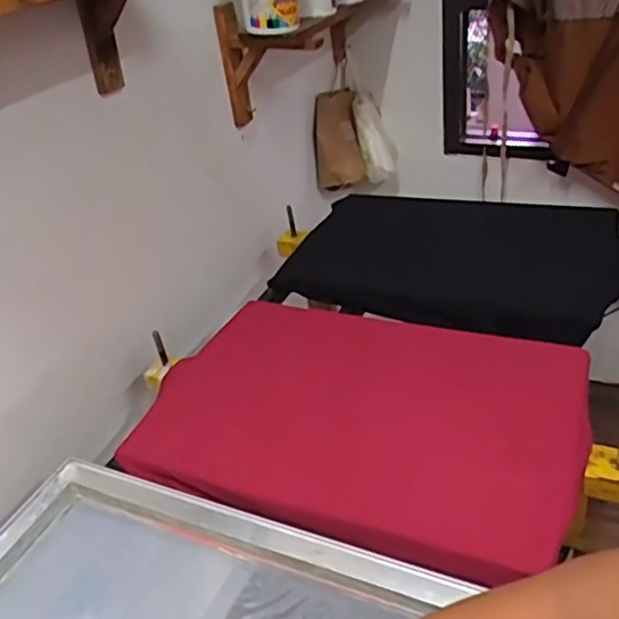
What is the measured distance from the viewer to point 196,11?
4.104 feet

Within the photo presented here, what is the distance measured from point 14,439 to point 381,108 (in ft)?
4.06

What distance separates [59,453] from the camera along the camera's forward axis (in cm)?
137.6

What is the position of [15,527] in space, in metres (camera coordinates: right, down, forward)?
(-0.370, 0.274, 0.847)

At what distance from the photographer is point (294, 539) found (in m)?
0.77

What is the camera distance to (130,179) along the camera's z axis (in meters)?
1.37

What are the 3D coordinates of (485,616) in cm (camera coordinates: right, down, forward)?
(10.3, 18.0, 39.0)

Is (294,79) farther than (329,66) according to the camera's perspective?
No

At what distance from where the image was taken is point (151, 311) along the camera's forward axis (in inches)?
58.24

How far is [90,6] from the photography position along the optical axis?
98.4 cm

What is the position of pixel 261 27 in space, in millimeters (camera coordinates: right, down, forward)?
(-92, -533, 1228)

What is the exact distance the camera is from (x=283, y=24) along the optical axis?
3.998ft

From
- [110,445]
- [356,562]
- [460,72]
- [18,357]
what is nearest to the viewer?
[356,562]

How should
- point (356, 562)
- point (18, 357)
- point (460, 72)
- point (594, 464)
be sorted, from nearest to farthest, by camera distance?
point (356, 562), point (594, 464), point (18, 357), point (460, 72)

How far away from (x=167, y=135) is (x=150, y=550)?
838 millimetres

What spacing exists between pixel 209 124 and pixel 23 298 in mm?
520

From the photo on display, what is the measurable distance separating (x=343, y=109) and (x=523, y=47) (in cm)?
48.5

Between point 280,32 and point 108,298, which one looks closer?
point 280,32

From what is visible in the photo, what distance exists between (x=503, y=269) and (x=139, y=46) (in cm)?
78.5

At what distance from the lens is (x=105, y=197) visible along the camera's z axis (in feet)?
4.50

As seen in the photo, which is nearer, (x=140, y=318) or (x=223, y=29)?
(x=223, y=29)

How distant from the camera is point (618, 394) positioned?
2.08 metres

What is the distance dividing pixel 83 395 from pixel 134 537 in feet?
2.15
